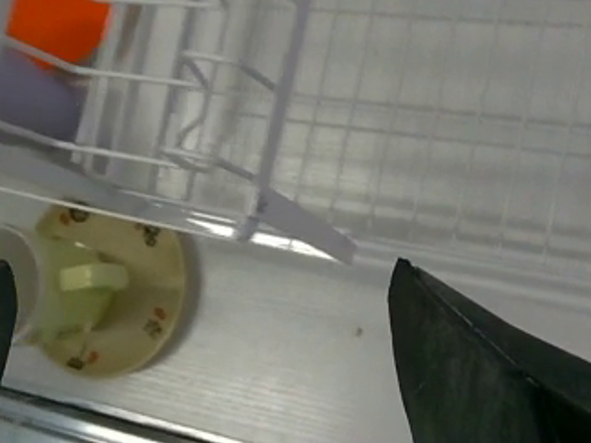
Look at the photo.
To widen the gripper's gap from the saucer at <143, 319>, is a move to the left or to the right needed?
Right

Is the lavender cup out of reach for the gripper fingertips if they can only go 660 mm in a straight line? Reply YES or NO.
NO

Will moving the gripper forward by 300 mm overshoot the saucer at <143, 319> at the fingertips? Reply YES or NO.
YES

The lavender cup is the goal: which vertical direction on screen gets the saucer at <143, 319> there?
Up

